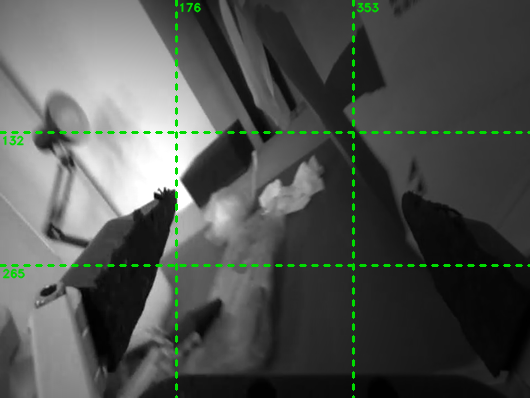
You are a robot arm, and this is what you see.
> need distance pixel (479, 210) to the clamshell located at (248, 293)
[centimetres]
approximately 22.3 centimeters
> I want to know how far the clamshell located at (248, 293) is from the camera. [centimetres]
approximately 31.1 centimeters
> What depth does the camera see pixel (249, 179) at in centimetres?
approximately 71.4 centimeters
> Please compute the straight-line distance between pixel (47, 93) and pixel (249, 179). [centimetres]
approximately 81.8 centimeters
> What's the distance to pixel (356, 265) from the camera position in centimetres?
approximately 28.6 centimeters
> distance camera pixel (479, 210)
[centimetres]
approximately 18.1 centimeters
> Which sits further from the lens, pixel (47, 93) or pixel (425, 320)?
pixel (47, 93)
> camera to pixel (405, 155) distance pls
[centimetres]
approximately 18.2 centimeters
